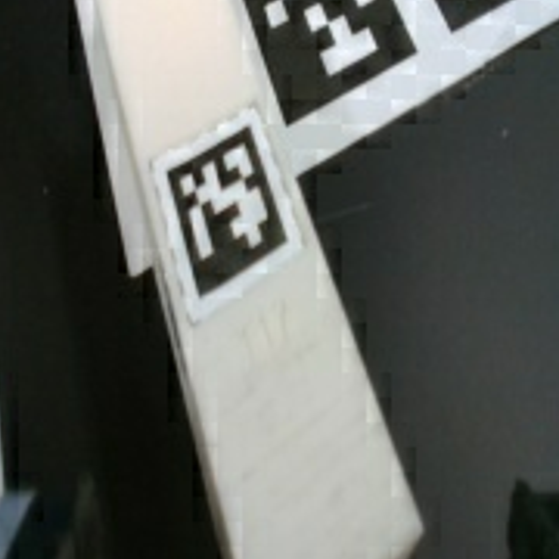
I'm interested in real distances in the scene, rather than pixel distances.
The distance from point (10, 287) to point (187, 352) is 65 millimeters.
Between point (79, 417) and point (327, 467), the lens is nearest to point (327, 467).
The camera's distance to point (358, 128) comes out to 151 millimeters.
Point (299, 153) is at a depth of 147 millimeters.
